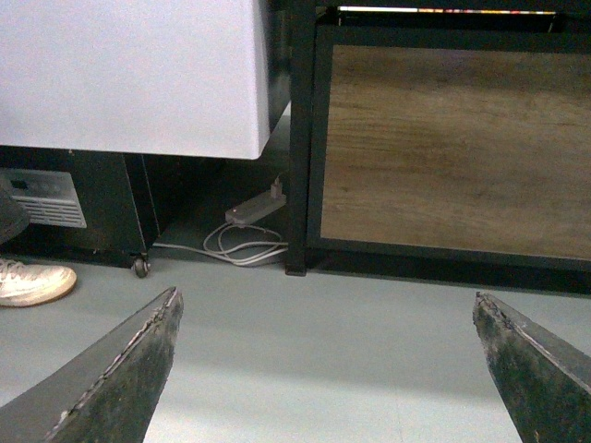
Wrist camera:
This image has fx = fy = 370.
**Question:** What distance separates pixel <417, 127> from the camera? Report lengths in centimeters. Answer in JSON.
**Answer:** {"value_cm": 70.7}

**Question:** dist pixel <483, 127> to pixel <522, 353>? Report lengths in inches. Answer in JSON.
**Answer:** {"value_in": 28.1}

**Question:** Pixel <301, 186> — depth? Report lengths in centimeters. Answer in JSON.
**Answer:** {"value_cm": 80.3}

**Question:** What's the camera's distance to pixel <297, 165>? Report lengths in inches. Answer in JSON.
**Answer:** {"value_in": 30.6}

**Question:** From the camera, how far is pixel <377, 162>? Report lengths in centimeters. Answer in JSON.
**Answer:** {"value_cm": 75.5}

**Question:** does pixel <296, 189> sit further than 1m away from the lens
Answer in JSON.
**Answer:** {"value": false}

